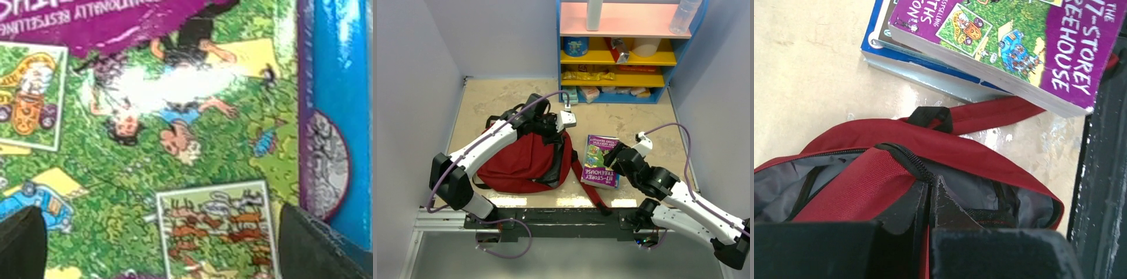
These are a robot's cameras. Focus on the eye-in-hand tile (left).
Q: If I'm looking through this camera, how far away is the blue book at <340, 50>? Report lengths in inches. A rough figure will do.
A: Approximately 7 in
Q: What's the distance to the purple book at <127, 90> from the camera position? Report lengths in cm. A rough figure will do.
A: Approximately 19 cm
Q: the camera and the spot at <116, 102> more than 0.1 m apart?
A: Yes
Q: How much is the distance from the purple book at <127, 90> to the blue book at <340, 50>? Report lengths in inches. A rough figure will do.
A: Approximately 3 in
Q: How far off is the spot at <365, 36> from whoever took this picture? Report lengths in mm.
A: Approximately 179 mm
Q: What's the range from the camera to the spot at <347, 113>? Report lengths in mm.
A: Approximately 181 mm
